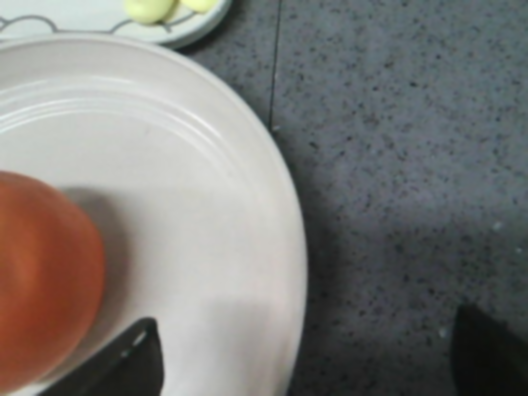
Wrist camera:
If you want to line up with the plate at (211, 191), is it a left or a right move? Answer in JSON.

{"estimate": "left"}

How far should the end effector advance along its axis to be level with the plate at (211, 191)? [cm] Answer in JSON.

{"estimate_cm": 7.0}

